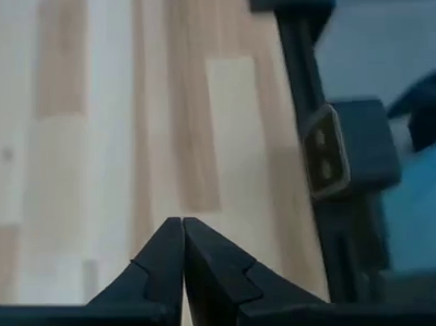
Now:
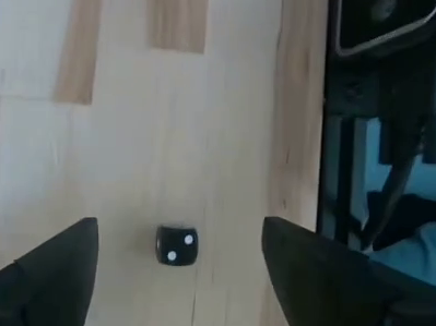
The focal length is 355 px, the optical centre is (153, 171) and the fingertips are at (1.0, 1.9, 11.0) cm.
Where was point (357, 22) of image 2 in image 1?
[315, 177]
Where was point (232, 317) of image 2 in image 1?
out of view
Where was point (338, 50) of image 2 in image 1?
[312, 193]
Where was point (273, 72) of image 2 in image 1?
[272, 213]
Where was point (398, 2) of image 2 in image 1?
[330, 168]
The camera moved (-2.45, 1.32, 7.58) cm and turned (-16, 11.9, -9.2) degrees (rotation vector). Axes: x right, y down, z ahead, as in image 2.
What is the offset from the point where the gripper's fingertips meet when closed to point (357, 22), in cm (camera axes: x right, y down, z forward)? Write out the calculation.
Match in image 1: (315, 177)
Lens distortion: small
With the camera's turn undone = (315, 177) rotated by (16, -11.9, 9.2) degrees = (240, 98)
Parallax in x = 240 − 357 = -117 px
Pixels from centre = 240 − 153 = 87 px
Depth = (focal length × move right − pixels from centre × move ahead) / parallax = (355 × (-2.45) − 87 × 7.58) / (-117) = (-869.75 − 659.46) / (-117) = -1529.21 / (-117) = 13.1 cm
Right of the camera ≈ 7.7 cm
Down from the camera ≈ -5.6 cm
Offset = (right, down, depth) − fingertips = (7.7, -5.6, 13.1) − (1.0, 1.9, 11.0) = (6.7, -7.5, 2.1) cm
Would closing now pinch that exact spot? no
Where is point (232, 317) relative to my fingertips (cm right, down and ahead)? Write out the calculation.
Match in image 1: out of view, so can't triangulate
Depth by eye ≈ 14.5 cm
Right of the camera = (x − centre x) × depth / focal length = (232 − 153) × 14.5 / 355 = 3.2 cm
Down from the camera = (y − centre y) × depth / focal length = (317 − 171) × 14.5 / 355 = 6.0 cm
Offset = (right, down, depth) − fingertips = (3.2, 6.0, 14.5) − (1.0, 1.9, 11.0) = (2.2, 4.1, 3.5) cm
Would closing now pinch that exact spot? no
